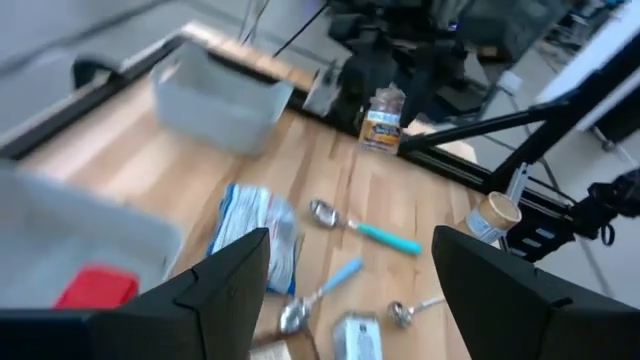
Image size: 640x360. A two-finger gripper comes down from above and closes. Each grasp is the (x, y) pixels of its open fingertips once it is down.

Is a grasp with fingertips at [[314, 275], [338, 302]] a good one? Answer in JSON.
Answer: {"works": true}

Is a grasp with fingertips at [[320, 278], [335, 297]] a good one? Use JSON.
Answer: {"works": true}

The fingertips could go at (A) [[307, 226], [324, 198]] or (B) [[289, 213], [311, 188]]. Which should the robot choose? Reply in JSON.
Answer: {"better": "A", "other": "misses"}

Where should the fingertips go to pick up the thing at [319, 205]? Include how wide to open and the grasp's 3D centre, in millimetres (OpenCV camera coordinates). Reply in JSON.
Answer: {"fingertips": [[312, 231], [323, 197]], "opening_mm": 74, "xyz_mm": [-7, 46, 498]}

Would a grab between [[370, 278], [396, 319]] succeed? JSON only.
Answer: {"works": false, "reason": "finger_hits_object"}

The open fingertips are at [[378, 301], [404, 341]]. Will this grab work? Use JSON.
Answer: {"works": false, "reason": "slips"}

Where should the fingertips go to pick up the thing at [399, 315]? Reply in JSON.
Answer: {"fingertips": [[385, 296], [412, 334]]}

